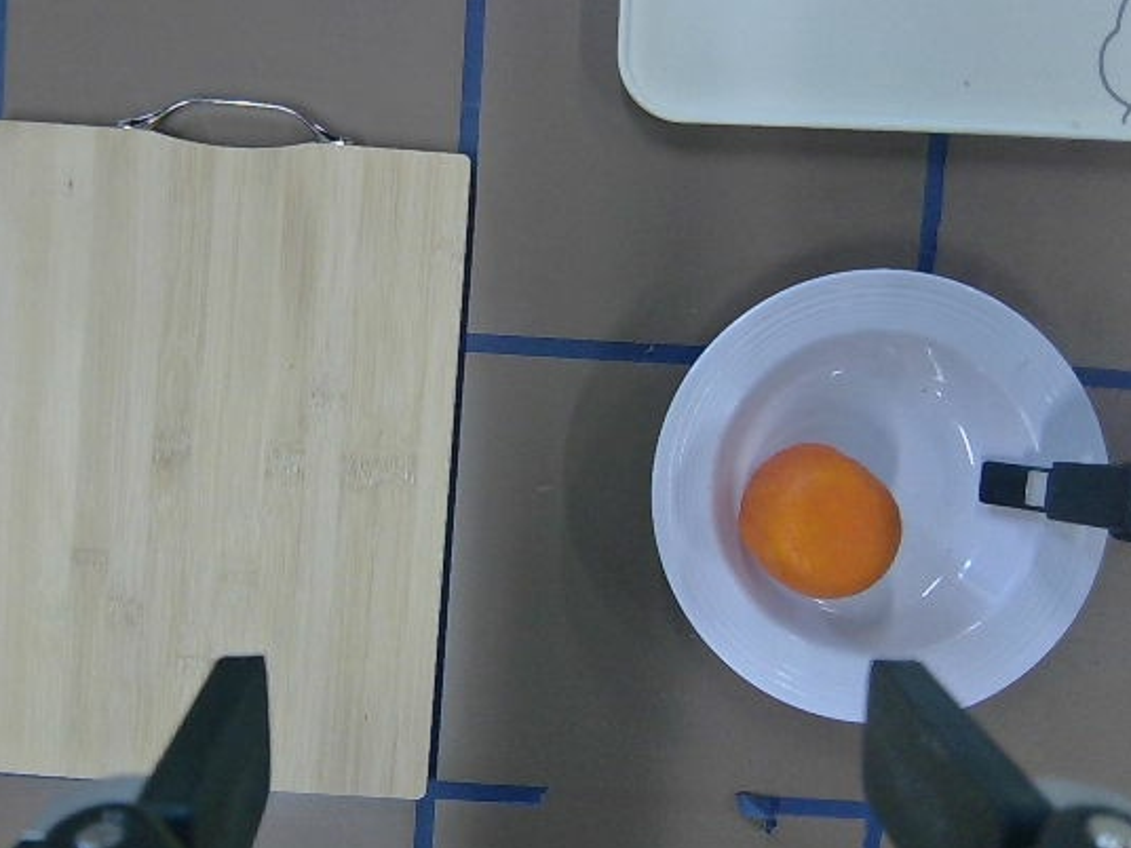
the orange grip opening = 75 mm
